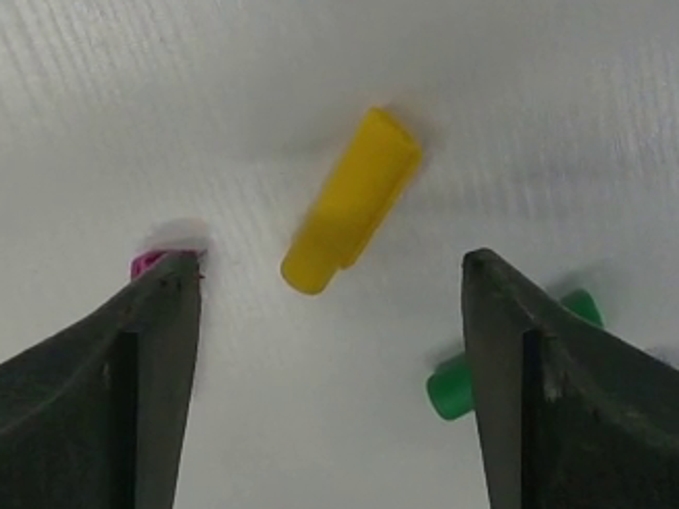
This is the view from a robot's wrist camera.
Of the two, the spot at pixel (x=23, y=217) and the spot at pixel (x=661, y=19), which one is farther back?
the spot at pixel (x=23, y=217)

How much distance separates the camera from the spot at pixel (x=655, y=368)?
92 millimeters

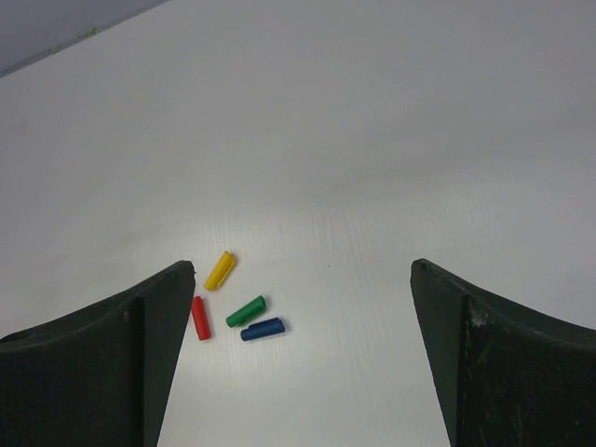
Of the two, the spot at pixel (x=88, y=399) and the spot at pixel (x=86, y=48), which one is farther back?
the spot at pixel (x=86, y=48)

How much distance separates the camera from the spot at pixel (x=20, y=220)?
487 millimeters

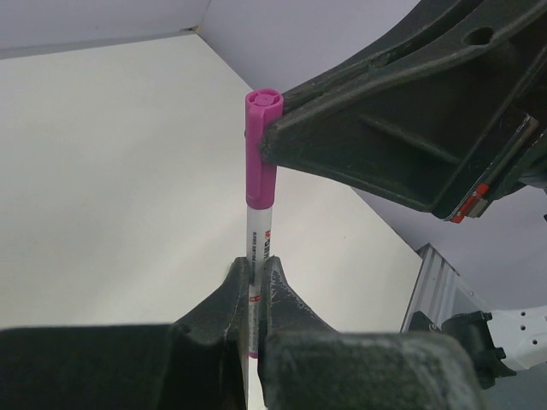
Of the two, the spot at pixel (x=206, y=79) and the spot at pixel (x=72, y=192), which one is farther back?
the spot at pixel (x=206, y=79)

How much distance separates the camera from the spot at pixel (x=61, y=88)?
471 millimeters

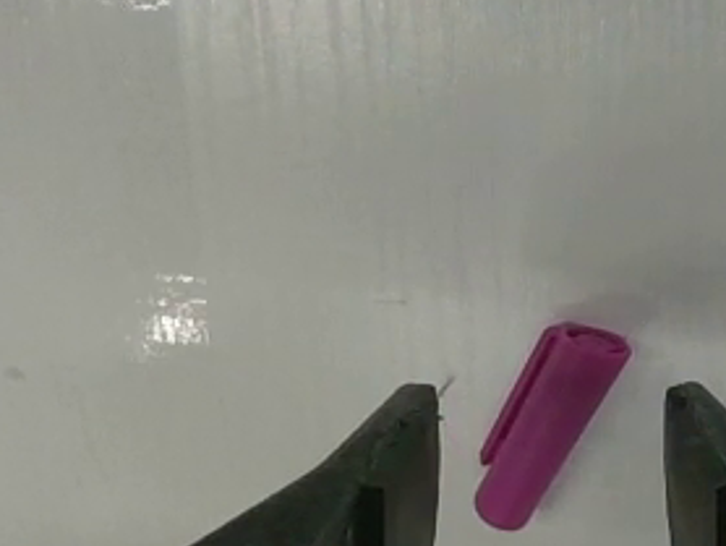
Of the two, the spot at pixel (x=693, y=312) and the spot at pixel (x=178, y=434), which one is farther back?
the spot at pixel (x=178, y=434)

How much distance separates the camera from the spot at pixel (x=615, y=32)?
153 millimeters

